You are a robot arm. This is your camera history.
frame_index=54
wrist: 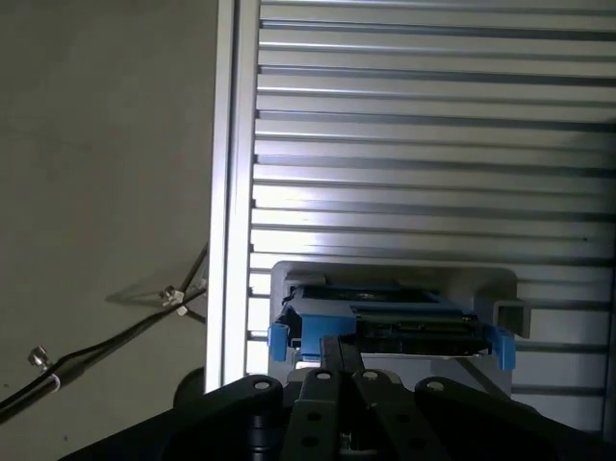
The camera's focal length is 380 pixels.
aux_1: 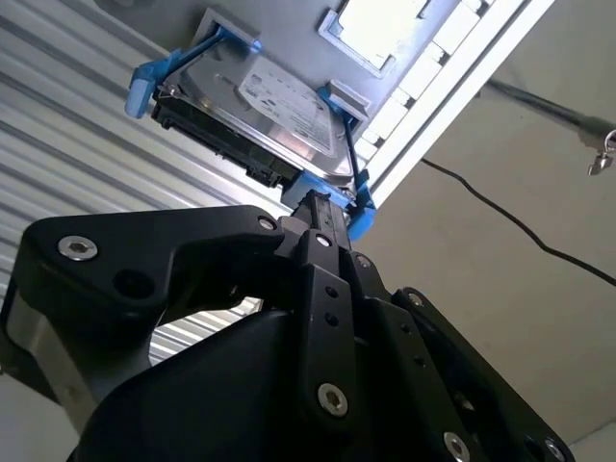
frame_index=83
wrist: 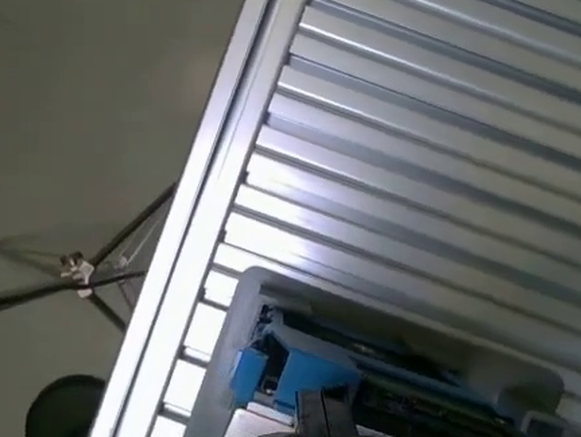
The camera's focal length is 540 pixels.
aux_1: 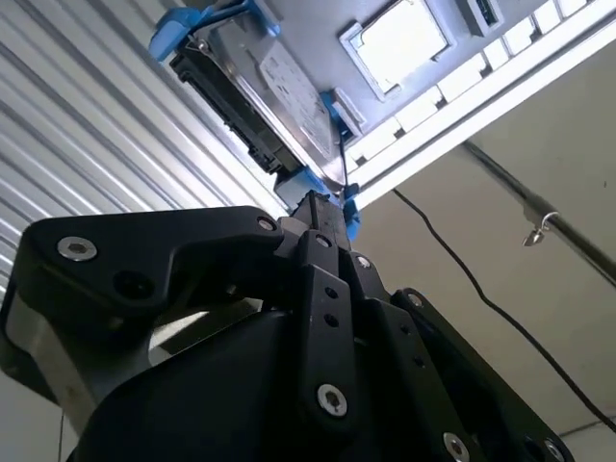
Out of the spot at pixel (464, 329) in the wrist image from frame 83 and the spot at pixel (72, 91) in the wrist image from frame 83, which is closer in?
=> the spot at pixel (464, 329) in the wrist image from frame 83
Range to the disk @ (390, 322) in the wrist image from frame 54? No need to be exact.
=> approximately 8 inches
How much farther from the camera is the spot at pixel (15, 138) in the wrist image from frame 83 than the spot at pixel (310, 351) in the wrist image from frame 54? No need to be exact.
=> 38 inches
